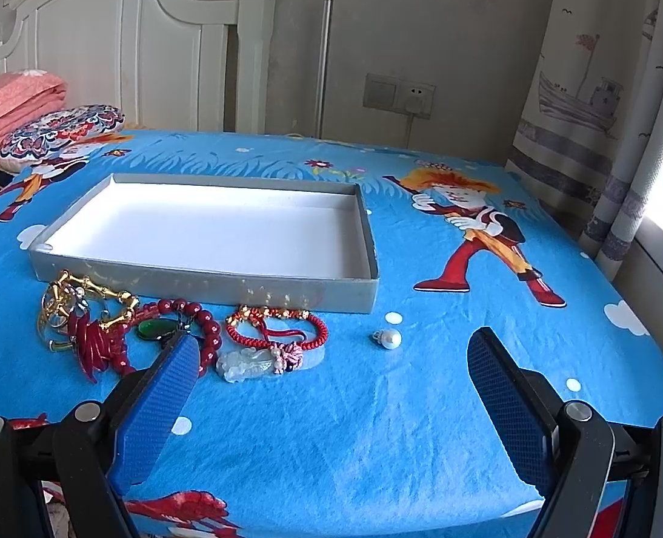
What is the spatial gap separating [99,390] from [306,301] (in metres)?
0.157

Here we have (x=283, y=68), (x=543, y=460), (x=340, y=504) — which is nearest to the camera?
(x=543, y=460)

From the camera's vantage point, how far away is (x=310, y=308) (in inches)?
10.74

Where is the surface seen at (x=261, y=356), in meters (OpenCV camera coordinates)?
(-0.043, 0.054, 0.223)

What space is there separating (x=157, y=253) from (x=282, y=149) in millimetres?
330

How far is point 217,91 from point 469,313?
921 mm

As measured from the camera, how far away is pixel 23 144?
2.054 feet

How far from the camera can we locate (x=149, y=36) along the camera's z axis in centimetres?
85.8

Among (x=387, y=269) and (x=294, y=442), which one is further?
(x=387, y=269)

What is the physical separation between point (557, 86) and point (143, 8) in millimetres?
1112

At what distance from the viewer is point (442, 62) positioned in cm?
78.8

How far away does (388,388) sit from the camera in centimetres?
22.3

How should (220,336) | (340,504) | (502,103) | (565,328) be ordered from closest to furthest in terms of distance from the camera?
1. (340,504)
2. (220,336)
3. (565,328)
4. (502,103)

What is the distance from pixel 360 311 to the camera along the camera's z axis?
0.907 ft

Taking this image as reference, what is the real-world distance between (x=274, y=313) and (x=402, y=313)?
0.097 m

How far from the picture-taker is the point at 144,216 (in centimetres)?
35.7

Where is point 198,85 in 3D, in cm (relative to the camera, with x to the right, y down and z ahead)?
(-37.9, -51.2, 91.5)

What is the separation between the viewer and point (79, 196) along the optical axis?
39.3 cm

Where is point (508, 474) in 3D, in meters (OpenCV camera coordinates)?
(0.098, 0.119, 0.172)

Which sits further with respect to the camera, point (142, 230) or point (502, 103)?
point (502, 103)

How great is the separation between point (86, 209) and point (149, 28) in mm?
871

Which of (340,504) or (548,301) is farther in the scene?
(548,301)

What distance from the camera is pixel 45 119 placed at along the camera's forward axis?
29.64 inches
